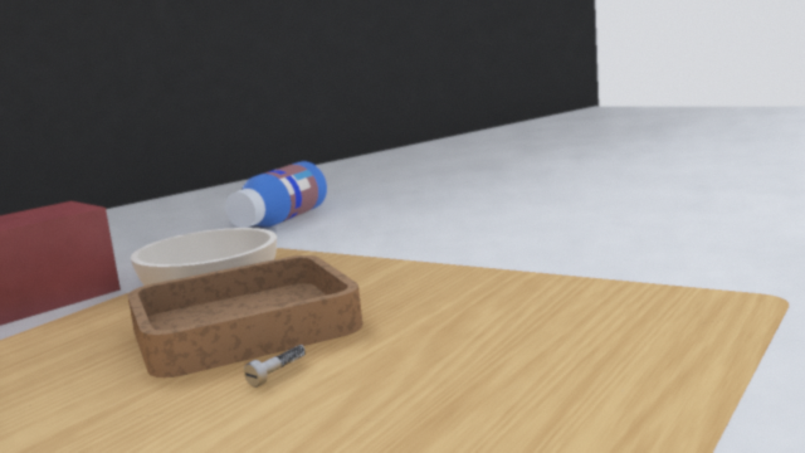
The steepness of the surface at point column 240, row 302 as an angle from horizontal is 1°.
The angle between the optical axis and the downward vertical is 77°.
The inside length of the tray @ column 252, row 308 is 100 millimetres.
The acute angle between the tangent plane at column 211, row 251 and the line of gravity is 21°.
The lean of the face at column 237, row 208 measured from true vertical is 0°.
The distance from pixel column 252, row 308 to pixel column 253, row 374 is 97 millimetres.
